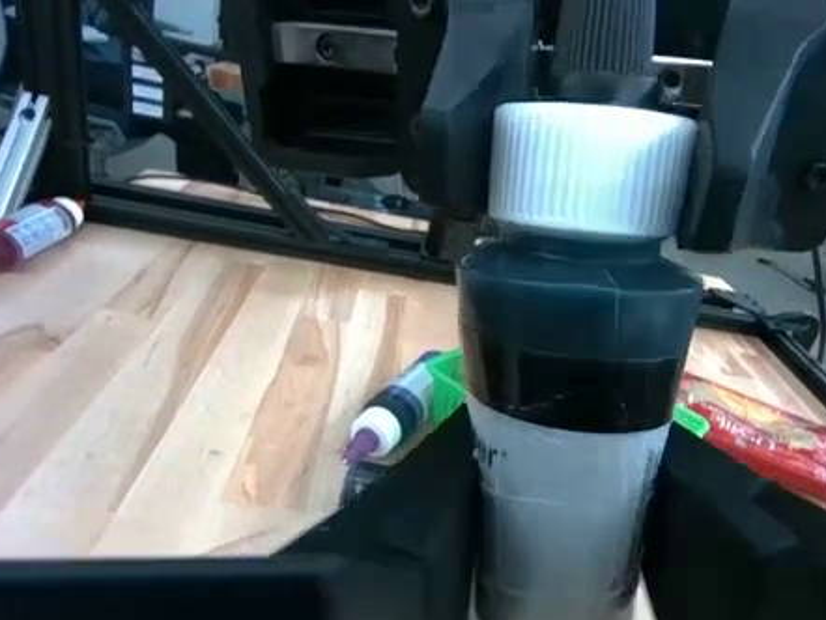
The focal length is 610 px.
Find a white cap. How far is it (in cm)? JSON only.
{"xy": [589, 159], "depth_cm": 7.1}
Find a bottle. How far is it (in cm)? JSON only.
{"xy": [12, 239], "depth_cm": 44.6}
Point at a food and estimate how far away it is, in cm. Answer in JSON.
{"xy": [797, 450], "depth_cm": 45.7}
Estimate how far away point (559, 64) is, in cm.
7.9
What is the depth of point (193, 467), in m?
0.330
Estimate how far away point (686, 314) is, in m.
0.076
